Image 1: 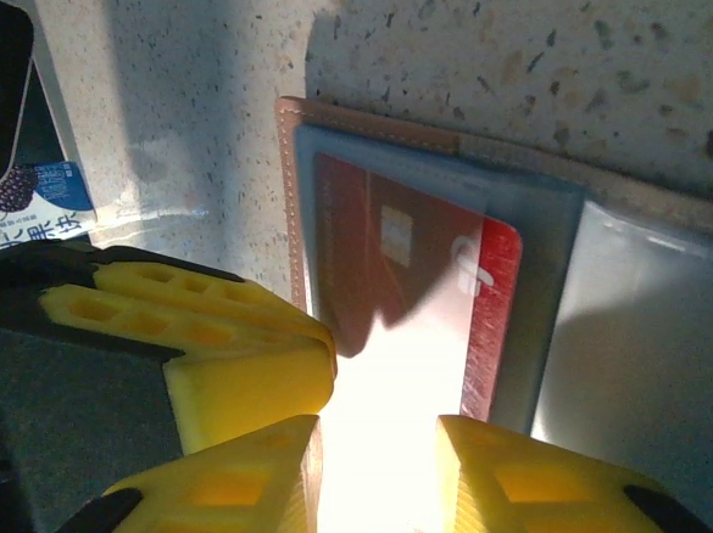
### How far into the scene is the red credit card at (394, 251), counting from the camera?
~10.0 centimetres

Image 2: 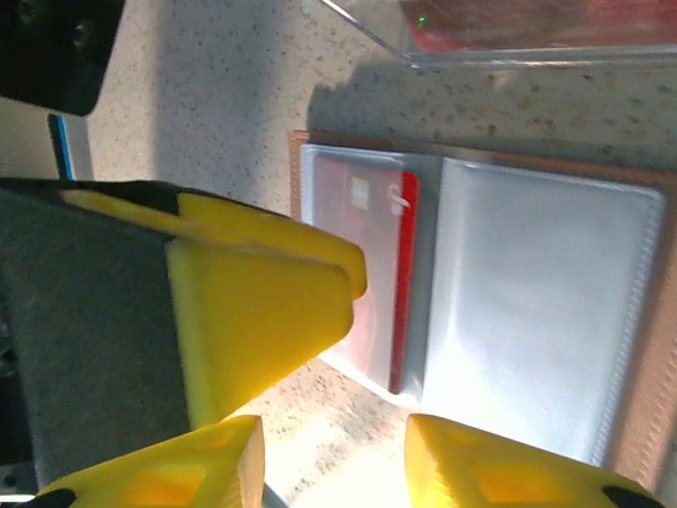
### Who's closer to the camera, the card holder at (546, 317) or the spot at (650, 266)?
the spot at (650, 266)

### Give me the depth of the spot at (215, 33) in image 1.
~15.0 centimetres

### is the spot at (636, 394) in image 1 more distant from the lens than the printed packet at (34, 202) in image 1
no

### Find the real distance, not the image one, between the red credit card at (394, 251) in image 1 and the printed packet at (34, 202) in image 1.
~42.4 centimetres

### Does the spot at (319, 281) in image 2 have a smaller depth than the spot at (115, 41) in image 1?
yes

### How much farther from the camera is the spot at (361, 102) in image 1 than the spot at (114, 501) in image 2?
4.5 centimetres

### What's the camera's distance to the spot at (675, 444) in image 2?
~11.6 centimetres

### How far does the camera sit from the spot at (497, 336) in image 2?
~14.6 centimetres

